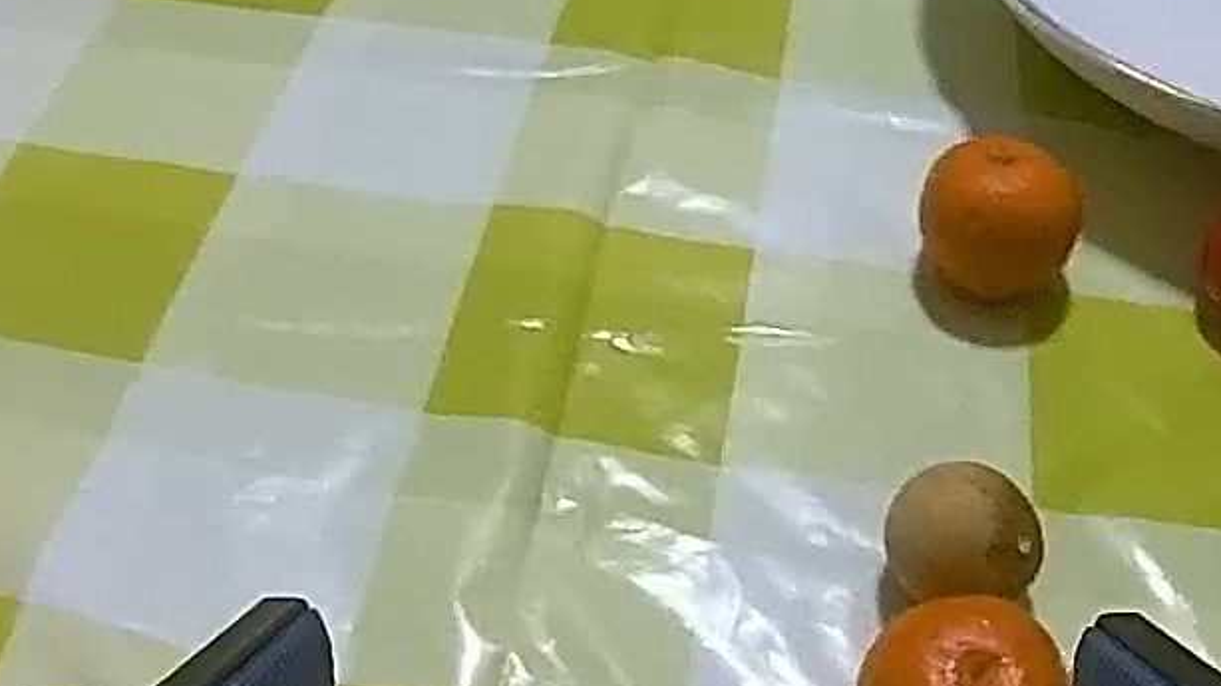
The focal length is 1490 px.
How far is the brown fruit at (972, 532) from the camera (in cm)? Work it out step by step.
Actual size ≈ 2.5 cm
Edge pixels: (883, 538), (1040, 528)
Apparent size = √((1040 - 883)² + (538 - 528)²) = 157 px
Distance from the camera = focal length · actual size / apparent size = 1490 · 2.5 / 157 = 23.7 cm
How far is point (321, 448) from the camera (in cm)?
25.5
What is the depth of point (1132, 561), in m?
0.252
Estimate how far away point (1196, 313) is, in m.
0.295
